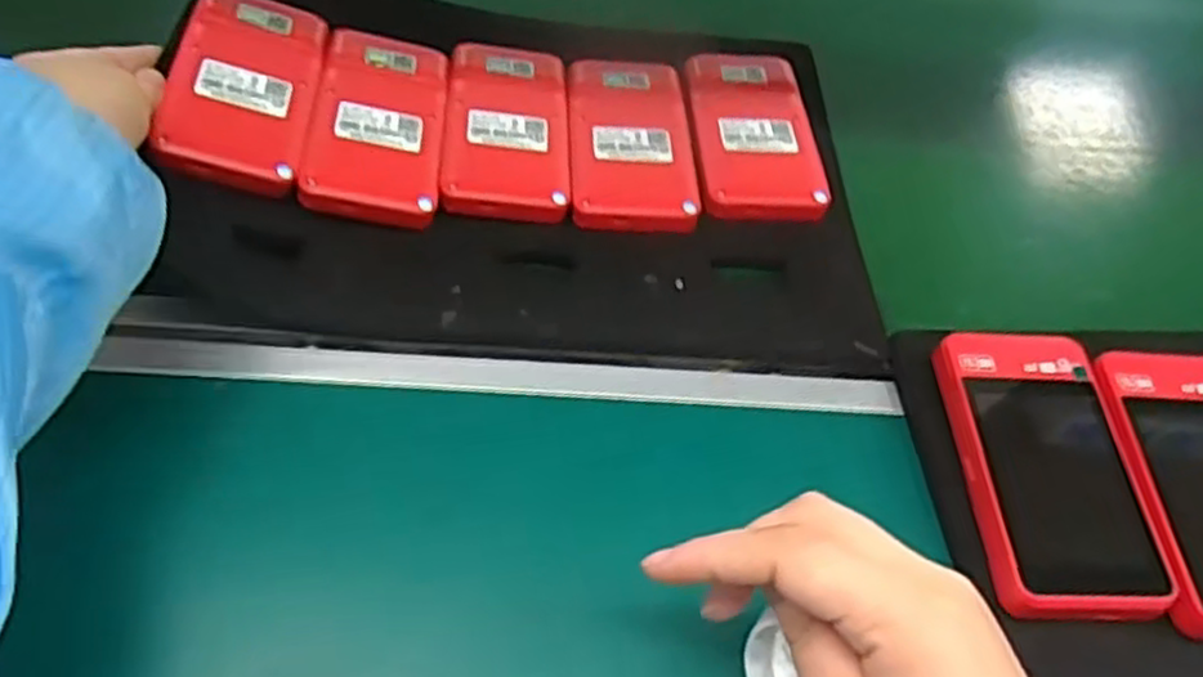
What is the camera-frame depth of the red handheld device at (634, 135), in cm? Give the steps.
Edge pixels: (635, 62), (635, 232)
Actual span across the line of sight ~ 8.7 cm
Span in pixels = 232 - 62 = 170 px
Focal length ~ 920 px
Distance = focal length * actual span / span in pixels = 920 * 8.7 / 170 = 47.1 cm
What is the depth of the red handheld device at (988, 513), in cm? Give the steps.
Edge pixels: (1002, 333), (1096, 619)
Actual span across the line of sight ~ 11.7 cm
Span in pixels = sqrt((1096 - 1002)**2 + (619 - 333)**2) = 301 px
Distance = focal length * actual span / span in pixels = 920 * 11.7 / 301 = 35.8 cm
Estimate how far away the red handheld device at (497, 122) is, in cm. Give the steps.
Edge pixels: (505, 47), (505, 218)
Actual span across the line of sight ~ 8.7 cm
Span in pixels = 218 - 47 = 171 px
Distance = focal length * actual span / span in pixels = 920 * 8.7 / 171 = 46.8 cm
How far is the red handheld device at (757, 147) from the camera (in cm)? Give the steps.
Edge pixels: (757, 56), (757, 219)
Actual span across the line of sight ~ 8.6 cm
Span in pixels = 219 - 56 = 163 px
Distance = focal length * actual span / span in pixels = 920 * 8.6 / 163 = 48.5 cm
